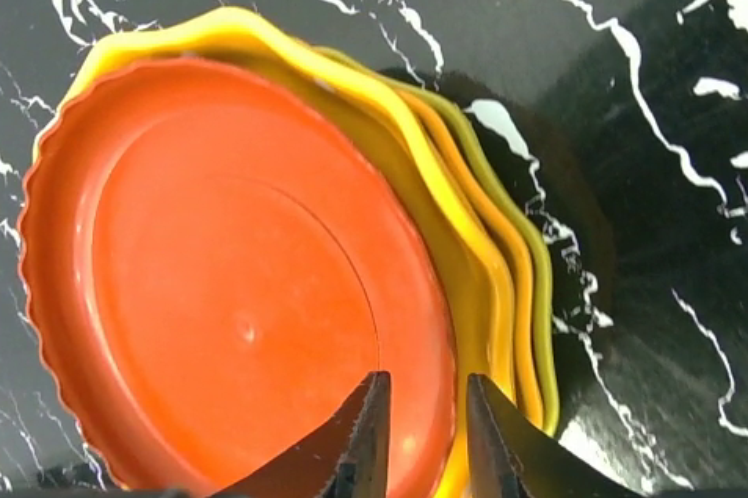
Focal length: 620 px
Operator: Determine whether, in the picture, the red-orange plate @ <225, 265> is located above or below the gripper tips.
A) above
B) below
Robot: A) above
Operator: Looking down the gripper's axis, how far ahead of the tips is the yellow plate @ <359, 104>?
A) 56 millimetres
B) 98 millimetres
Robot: A) 56 millimetres
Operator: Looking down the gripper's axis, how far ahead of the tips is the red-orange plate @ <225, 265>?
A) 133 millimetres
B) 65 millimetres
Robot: B) 65 millimetres
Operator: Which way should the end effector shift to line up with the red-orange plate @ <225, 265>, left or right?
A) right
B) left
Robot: B) left
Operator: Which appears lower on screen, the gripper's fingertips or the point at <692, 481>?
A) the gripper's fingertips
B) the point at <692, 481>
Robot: B) the point at <692, 481>
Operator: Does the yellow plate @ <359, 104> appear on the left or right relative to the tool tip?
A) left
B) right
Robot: A) left
